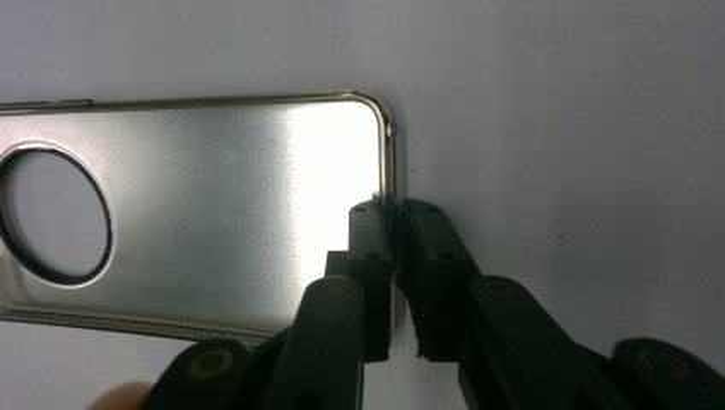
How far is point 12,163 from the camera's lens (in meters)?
0.148

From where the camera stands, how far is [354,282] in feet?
0.223

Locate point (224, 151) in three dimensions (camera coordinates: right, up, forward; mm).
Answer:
(-45, 18, 122)

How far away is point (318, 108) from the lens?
11.1cm

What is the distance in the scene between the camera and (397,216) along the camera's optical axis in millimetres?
101

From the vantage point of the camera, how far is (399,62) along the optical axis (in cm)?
10.2

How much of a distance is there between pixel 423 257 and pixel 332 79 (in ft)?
0.201

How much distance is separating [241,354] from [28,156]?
0.152m

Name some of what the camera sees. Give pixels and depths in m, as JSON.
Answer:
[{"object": "silver case", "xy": [214, 197], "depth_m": 0.127}]

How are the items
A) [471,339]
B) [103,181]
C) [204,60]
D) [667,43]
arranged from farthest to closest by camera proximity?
[103,181], [204,60], [667,43], [471,339]

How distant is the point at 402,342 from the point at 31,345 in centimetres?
17.5

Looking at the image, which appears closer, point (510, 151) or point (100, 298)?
point (510, 151)

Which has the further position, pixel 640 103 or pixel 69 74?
pixel 69 74

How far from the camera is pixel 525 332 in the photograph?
5.4 cm

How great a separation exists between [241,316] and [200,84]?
3.08 inches

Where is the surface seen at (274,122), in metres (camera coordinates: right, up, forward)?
(-0.027, 0.026, 0.115)

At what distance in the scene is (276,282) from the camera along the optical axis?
0.122 m

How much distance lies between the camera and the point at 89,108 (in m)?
0.131
